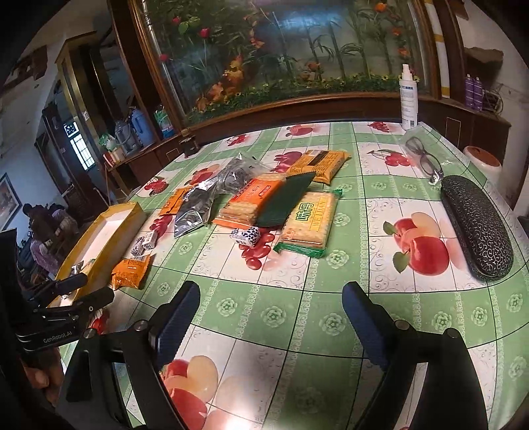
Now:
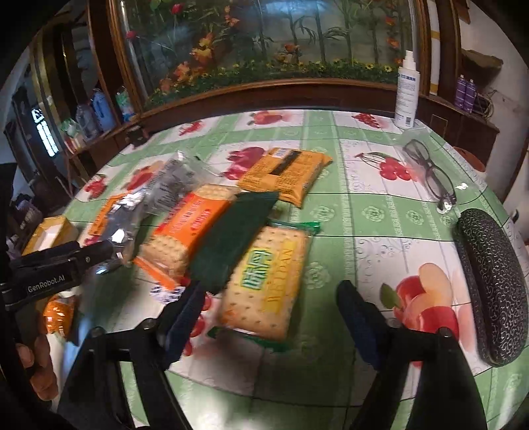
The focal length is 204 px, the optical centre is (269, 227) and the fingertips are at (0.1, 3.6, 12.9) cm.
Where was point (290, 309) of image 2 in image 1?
[326, 230]
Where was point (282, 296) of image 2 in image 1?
[320, 223]
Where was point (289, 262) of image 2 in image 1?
[324, 207]
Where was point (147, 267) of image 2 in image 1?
[225, 222]
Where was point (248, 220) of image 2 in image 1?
[296, 189]
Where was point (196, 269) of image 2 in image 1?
[263, 217]
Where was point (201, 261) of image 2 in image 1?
[267, 212]
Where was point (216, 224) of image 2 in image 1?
[275, 192]
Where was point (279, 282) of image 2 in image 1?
[318, 217]
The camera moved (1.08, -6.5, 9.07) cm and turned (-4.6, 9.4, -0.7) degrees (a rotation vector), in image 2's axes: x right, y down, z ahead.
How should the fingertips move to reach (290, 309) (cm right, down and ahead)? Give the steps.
Same point in image 1: (326, 230)
Lens distortion: small
Corrected for the turn = (326, 230) rotated by (4.6, -9.4, 0.7) degrees = (291, 214)
Disparity in y = 214 - 309 = -95 px
Pixels from centre = 214 - 227 = -13 px
Depth = (focal length · move down - pixels from centre · move ahead) / disparity = (204 · (-6.5) - (-13) · 9.07) / (-95) = (-1326 - (-117.91)) / (-95) = -1208.09 / (-95) = 12.7 cm
Right of the camera ≈ 1.4 cm
Down from the camera ≈ 5.4 cm
Offset = (right, down, depth) - fingertips = (1.4, 5.4, 12.7) - (0.1, 3.6, 12.9) = (1.3, 1.8, -0.2) cm
Between the fingers? maybe
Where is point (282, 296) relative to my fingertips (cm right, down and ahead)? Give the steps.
Same point in image 1: (320, 223)
Lens distortion: small
Corrected for the turn = (320, 223) rotated by (4.6, -9.4, 0.7) degrees = (286, 207)
Disparity in y = 207 - 296 = -89 px
Pixels from centre = 207 - 227 = -20 px
Depth = (focal length · move down - pixels from centre · move ahead) / disparity = (204 · (-6.5) - (-20) · 9.07) / (-89) = (-1326 - (-181.4)) / (-89) = -1144.6 / (-89) = 12.9 cm
Right of the camera = (x - centre x) · depth / focal length = (282 - 269) · 12.9 / 204 = 0.8 cm
Down from the camera = (y - centre y) · depth / focal length = (296 - 227) · 12.9 / 204 = 4.4 cm
Offset = (right, down, depth) - fingertips = (0.8, 4.4, 12.9) - (0.1, 3.6, 12.9) = (0.7, 0.8, 0.0) cm
Between the fingers? yes
